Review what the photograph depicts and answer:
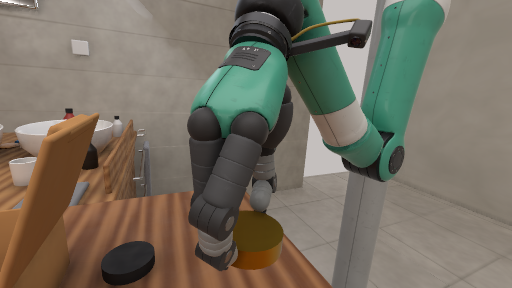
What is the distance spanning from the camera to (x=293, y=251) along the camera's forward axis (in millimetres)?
429

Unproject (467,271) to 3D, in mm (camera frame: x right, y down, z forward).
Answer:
(1457, 879, 1543)

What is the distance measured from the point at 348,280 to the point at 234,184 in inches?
34.02

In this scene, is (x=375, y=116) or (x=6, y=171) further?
(x=6, y=171)

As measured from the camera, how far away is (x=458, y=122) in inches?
98.48

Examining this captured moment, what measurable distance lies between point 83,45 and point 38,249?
1847 mm

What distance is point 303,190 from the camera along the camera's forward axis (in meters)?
2.692

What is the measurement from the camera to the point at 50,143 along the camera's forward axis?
177 millimetres

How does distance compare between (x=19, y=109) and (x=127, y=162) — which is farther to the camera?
(x=19, y=109)

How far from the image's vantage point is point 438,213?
7.639 ft

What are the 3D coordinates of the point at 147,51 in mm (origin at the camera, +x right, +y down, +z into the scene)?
(-860, -733, 1774)

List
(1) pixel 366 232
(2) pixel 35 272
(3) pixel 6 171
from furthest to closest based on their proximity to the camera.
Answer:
(3) pixel 6 171
(1) pixel 366 232
(2) pixel 35 272

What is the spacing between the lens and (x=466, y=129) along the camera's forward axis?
8.006 ft

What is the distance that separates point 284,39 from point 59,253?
0.431 m

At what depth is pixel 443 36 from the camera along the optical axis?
2.595 metres

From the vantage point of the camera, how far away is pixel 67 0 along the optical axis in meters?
1.516

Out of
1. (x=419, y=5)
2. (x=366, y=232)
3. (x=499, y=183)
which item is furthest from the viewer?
(x=499, y=183)

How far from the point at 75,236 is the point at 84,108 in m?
1.634

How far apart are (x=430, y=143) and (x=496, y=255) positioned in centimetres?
138.3

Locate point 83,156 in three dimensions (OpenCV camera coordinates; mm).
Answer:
(-251, 18, 326)

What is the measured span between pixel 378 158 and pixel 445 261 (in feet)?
6.088

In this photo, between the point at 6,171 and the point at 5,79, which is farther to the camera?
the point at 5,79

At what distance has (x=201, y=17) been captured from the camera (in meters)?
1.878
